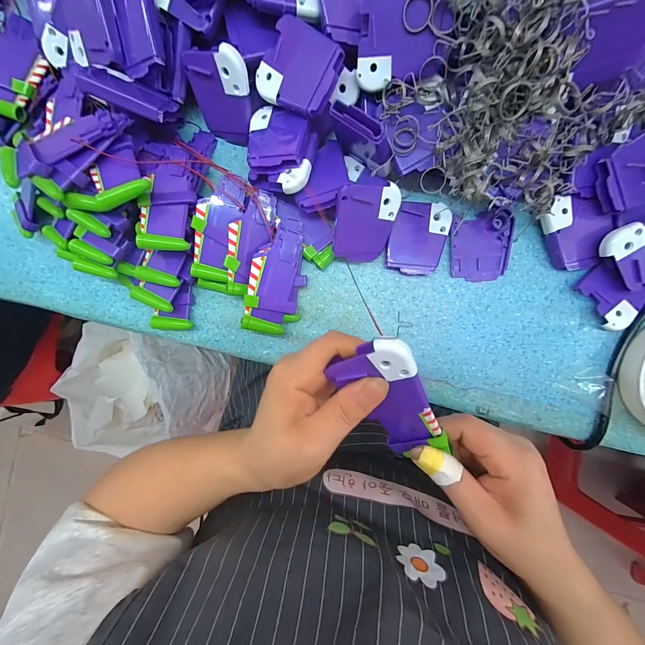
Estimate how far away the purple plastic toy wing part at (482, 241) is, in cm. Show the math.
Endpoints: (484, 211), (484, 281)
Physical size ≈ 6.2 cm
Apparent size = 281 - 211 = 70 px
Focal length ≈ 280 px
Distance = focal length · physical size / apparent size = 280 · 6.2 / 70 = 24.8 cm
